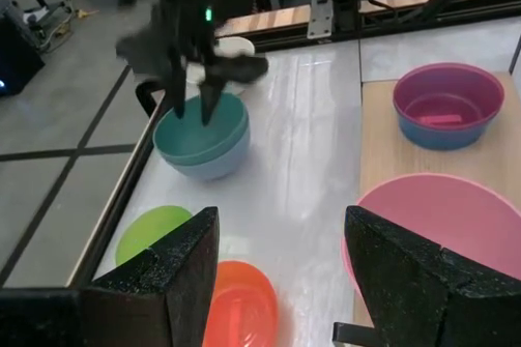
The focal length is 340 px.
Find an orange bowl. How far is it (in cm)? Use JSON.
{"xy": [242, 319], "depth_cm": 37.5}
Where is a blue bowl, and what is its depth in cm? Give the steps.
Position in the image: (208, 171)
Edge pixels: (181, 173), (249, 146)
Apparent size = √((249 − 181)² + (173 − 146)²) = 73 px
Real size ≈ 10.4 cm
Depth = focal length × real size ÷ apparent size = 340 × 10.4 ÷ 73 = 48.4 cm
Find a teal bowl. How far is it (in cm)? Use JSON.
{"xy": [192, 143], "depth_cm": 52.5}
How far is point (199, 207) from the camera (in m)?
0.502
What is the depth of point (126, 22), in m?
2.752
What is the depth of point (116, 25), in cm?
276.4
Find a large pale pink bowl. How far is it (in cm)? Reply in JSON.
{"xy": [438, 205], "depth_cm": 31.0}
